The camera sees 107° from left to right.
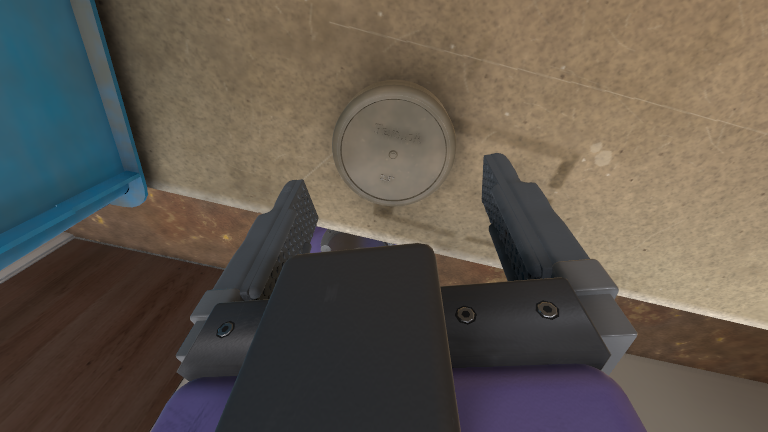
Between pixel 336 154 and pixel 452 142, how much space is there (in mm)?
74

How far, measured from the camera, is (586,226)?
239mm

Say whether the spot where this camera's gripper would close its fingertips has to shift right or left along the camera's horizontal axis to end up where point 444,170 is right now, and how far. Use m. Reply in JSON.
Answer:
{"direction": "right", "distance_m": 0.034}

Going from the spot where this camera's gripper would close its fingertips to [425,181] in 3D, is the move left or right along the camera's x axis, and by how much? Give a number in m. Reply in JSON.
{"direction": "right", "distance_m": 0.023}

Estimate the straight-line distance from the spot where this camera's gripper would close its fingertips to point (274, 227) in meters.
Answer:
0.07

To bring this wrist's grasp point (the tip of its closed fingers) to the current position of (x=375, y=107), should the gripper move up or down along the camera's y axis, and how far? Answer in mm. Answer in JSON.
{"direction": "up", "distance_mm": 50}

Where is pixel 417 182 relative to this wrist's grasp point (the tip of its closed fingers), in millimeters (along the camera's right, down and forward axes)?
(18, -8, 37)

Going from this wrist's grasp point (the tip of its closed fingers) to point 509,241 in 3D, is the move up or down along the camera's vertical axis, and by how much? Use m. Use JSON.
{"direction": "down", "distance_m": 0.025}

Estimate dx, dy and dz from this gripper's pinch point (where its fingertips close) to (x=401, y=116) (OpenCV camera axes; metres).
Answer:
(0.005, -0.045, 0.014)

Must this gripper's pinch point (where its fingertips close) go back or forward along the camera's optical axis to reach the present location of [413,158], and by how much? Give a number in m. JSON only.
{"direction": "forward", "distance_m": 0.028}

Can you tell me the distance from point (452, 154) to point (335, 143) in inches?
2.96

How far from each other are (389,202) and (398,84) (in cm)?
7.6

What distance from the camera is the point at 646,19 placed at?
0.16 metres

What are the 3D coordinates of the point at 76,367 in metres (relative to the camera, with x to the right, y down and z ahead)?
(-0.968, 0.477, 0.898)

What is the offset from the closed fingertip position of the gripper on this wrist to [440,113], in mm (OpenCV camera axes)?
(28, -46, 12)

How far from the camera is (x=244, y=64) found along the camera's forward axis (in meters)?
0.19

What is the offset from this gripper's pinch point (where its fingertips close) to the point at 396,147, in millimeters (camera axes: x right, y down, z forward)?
(3, -29, 25)

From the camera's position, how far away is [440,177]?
0.19 meters

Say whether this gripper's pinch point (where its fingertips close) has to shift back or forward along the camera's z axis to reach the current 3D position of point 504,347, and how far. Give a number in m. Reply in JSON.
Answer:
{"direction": "back", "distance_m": 0.099}

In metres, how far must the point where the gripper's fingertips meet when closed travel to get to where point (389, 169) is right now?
0.04
